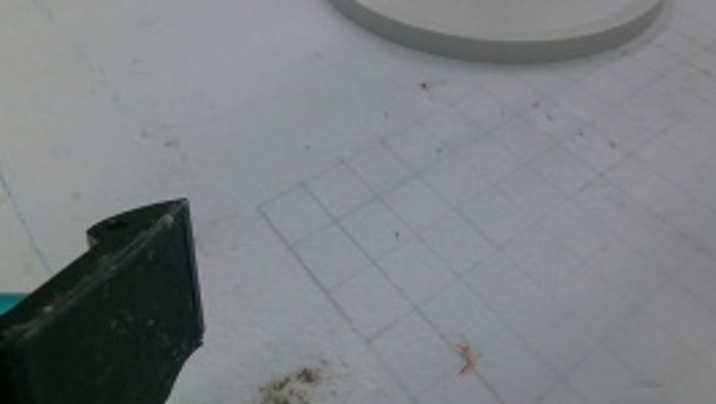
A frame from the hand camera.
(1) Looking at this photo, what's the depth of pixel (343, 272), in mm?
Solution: It's about 206 mm away.
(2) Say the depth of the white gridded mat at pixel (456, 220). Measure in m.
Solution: The camera is 0.218 m from the white gridded mat at pixel (456, 220).
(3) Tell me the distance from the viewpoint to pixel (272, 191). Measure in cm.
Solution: It's 23.3 cm away.
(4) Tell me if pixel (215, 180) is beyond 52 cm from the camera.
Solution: No
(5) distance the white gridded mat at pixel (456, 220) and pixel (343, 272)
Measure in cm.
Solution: Somewhere around 4.7 cm.
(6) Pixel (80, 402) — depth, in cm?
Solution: Around 6.8 cm.
